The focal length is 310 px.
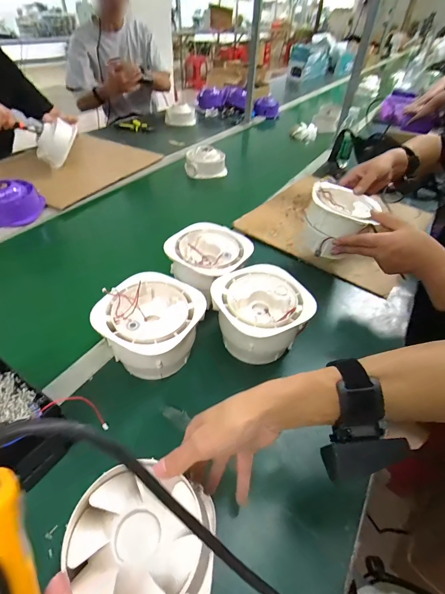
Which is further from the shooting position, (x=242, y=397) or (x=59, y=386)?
(x=59, y=386)

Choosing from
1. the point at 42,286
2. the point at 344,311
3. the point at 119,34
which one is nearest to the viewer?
the point at 344,311

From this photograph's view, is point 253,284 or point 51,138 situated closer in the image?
point 253,284

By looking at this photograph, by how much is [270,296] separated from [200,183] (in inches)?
28.31

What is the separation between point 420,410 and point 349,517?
17.2cm

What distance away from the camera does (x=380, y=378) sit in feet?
0.88

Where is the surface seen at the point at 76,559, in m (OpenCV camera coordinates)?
(-0.119, 0.212, 0.250)

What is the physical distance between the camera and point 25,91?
1.15 m

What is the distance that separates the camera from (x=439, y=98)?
1655mm

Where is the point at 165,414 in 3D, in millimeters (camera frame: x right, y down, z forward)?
(-77, 160, 420)

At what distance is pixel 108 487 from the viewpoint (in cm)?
29.0

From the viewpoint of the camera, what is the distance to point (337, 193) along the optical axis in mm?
624

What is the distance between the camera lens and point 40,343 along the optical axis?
1.01m

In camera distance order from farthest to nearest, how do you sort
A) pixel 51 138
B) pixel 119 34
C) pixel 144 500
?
pixel 119 34 > pixel 51 138 > pixel 144 500

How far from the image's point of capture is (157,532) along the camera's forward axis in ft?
0.90

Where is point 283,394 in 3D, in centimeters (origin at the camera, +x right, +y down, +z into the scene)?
(5.3, 8.4, 26.7)

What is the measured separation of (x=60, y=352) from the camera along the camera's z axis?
40.69 inches

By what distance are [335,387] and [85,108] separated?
199.7 cm

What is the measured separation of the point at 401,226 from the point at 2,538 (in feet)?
1.96

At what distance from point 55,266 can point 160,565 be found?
37.52 inches

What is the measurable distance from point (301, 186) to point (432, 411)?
2.821ft

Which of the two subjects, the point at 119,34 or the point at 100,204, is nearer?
the point at 100,204

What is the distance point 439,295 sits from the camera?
1.716 feet
